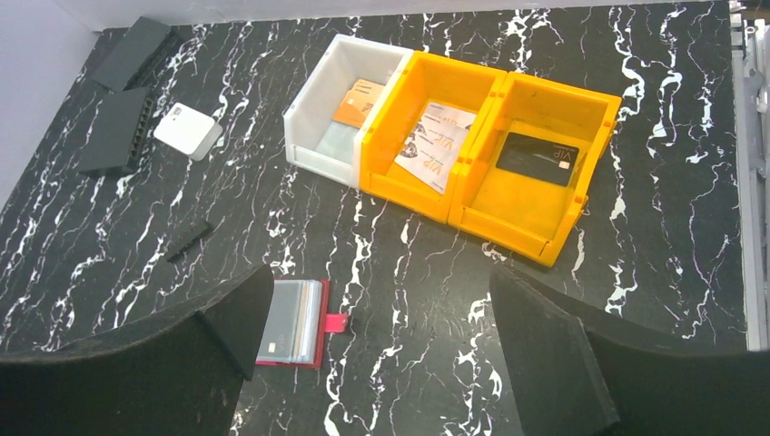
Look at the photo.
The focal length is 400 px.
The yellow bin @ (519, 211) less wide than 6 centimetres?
no

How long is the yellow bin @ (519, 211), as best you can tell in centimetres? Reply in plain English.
Roughly 18.2 centimetres.

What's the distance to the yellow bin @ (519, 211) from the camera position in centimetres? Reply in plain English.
I'd estimate 45.8 centimetres.

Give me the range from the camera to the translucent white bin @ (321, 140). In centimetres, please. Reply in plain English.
The camera is 57.2 centimetres from the translucent white bin @ (321, 140).

